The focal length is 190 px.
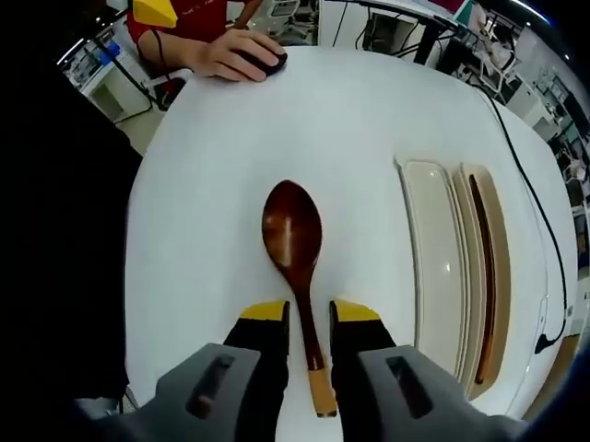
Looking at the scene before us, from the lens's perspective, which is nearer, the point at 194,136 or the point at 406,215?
the point at 406,215

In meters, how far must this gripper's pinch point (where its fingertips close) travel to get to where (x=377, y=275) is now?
0.042

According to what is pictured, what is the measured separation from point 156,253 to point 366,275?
6.85 inches

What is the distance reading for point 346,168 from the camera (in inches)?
6.16

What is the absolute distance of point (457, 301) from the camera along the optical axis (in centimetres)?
11.6

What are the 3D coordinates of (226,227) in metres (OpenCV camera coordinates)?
(-0.060, 0.010, 0.140)

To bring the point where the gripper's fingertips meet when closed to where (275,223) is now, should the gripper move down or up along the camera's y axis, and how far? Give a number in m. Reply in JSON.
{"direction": "up", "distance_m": 0.050}

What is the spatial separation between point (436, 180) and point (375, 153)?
2.57 inches

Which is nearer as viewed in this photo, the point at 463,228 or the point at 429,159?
the point at 463,228

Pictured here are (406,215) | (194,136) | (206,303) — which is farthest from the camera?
(194,136)

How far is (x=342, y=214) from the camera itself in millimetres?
144

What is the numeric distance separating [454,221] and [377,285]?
9.5cm

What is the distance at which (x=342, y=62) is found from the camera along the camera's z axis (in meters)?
0.222

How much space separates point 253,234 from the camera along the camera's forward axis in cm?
13.9

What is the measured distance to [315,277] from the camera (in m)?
0.129

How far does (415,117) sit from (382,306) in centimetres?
20.4

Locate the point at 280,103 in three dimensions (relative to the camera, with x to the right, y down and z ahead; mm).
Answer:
(-27, -120, 185)

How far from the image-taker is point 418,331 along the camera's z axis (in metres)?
0.112

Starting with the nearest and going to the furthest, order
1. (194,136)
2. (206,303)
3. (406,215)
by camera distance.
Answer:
1. (206,303)
2. (406,215)
3. (194,136)

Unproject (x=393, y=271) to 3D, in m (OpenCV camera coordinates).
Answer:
(0.064, 0.041, 0.129)

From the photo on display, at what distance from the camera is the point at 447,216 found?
0.460 ft

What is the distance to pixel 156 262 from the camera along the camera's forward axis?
0.129 metres

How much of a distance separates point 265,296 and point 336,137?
0.476 ft

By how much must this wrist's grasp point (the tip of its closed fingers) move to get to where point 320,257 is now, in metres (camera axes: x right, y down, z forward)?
(-0.001, -0.026, 0.006)

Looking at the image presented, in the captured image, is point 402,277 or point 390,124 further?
point 390,124

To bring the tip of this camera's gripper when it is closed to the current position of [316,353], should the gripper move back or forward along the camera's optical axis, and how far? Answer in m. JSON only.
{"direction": "back", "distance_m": 0.020}

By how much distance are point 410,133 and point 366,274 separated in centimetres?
15.2
